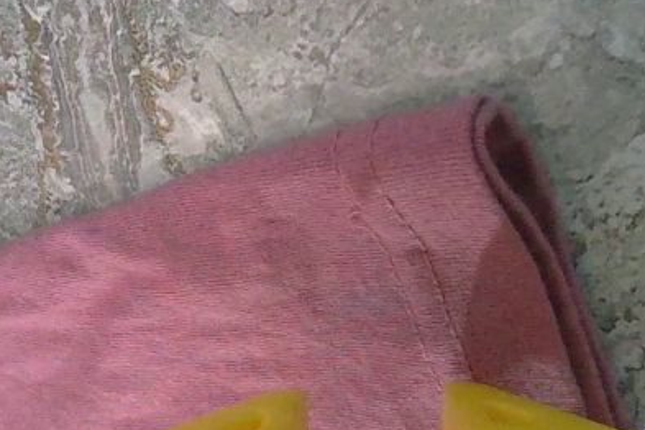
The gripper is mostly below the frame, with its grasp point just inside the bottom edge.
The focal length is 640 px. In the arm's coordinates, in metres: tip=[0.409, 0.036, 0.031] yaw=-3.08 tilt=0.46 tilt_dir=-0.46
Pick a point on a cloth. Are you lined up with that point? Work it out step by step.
Cloth: at (363, 265)
Spot straight below the gripper: (398, 384)
Offset right in the image: about -0.005 m
Offset up in the image: about 0.021 m
Image right, in the arm's axes = (cos(yaw), sin(yaw)) = (cos(-3.08), sin(-3.08)) = (-0.998, -0.062)
Image up, in the arm's axes = (-sin(yaw), cos(yaw)) = (0.062, -0.998)
Move = offset right * image right + offset up * image up = -0.005 * (-0.998, -0.062) + 0.021 * (0.062, -0.998) = (0.006, -0.021) m
Goal = tip + move = (0.409, 0.036) + (0.006, -0.021) = (0.415, 0.015) m
Length of the move = sqrt(0.006^2 + (-0.021)^2) = 0.022 m
Lined up (within 0.02 m)? 0.022 >= 0.02, so no
